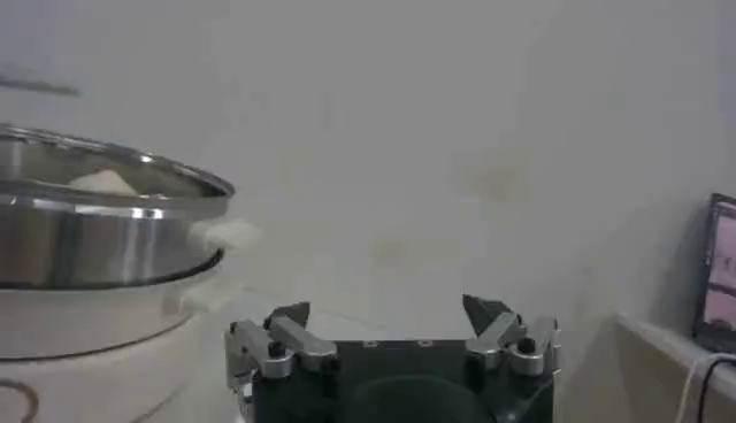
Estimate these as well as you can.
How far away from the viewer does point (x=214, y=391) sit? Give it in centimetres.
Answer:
42
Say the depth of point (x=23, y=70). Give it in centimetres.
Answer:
67
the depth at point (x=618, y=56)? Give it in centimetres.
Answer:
62
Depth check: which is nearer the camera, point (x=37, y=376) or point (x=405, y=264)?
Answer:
point (x=37, y=376)
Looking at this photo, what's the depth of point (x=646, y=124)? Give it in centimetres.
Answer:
63
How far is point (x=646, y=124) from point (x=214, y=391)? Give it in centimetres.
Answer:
77
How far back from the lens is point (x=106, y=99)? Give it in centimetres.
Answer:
67
